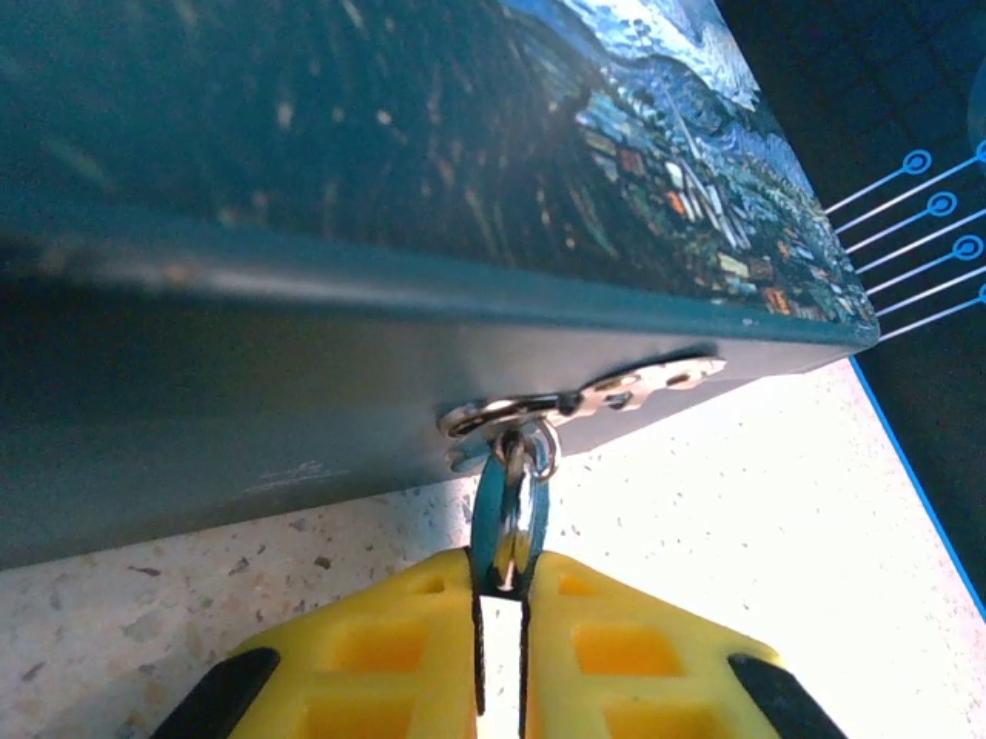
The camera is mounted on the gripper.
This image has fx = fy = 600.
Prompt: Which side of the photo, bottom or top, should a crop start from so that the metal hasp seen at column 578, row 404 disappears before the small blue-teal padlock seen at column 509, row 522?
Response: Top.

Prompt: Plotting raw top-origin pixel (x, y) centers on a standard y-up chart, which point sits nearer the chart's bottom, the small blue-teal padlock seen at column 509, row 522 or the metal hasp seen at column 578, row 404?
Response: The metal hasp.

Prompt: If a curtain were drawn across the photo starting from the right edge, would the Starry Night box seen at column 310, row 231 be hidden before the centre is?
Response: No.

